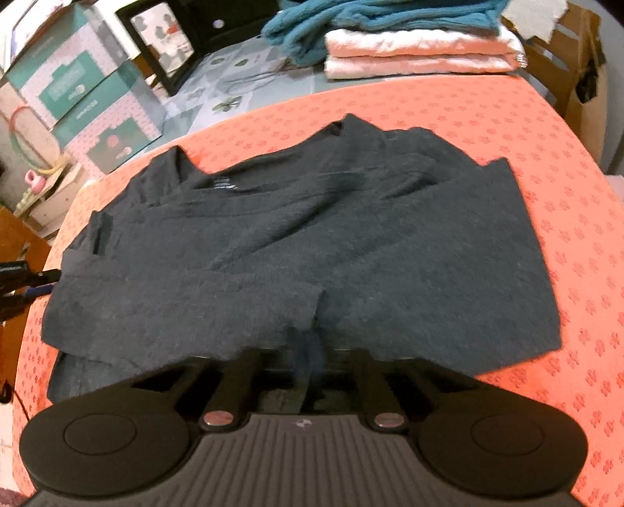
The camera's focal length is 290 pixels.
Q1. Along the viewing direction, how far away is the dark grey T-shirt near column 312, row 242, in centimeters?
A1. 19.8 cm

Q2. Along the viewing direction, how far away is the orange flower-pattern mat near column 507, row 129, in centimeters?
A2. 21.8 cm

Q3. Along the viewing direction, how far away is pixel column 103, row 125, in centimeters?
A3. 35.6 cm

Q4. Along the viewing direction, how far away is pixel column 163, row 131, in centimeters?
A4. 43.1 cm

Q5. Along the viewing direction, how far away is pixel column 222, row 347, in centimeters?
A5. 16.4 cm

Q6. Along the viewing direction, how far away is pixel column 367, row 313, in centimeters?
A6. 16.4 cm

